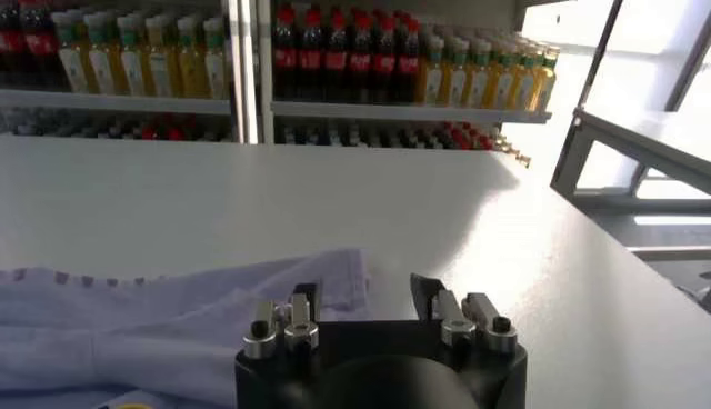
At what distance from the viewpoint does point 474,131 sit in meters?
1.194

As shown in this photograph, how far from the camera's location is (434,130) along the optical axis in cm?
118.9
